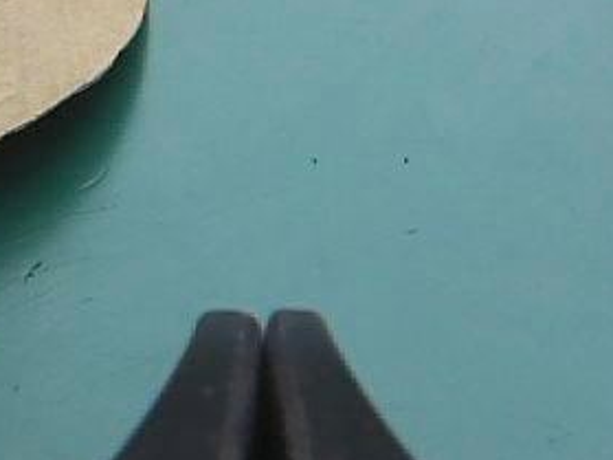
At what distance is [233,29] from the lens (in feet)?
1.076

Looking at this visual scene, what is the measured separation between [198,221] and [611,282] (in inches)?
4.24

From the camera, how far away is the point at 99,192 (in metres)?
0.291

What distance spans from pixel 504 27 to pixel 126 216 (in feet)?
0.436

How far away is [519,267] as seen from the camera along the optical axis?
0.946 ft

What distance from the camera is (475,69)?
0.325 meters

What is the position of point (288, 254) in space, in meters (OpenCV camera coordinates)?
(-0.005, 0.006, 0.285)

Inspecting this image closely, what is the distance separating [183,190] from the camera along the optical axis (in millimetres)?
293

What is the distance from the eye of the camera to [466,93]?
319 millimetres

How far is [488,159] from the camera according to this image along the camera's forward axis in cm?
30.7

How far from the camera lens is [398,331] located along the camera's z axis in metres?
0.276

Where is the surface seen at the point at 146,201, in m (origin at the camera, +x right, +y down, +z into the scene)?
(-0.043, -0.008, 0.291)

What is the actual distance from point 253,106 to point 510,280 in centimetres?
8.7

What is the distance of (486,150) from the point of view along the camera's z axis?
308 mm

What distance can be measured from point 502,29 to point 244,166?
96mm

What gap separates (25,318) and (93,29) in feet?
0.297

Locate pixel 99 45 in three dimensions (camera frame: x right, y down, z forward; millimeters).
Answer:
(-60, -53, 308)

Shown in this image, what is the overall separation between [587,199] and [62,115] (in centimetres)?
14.8
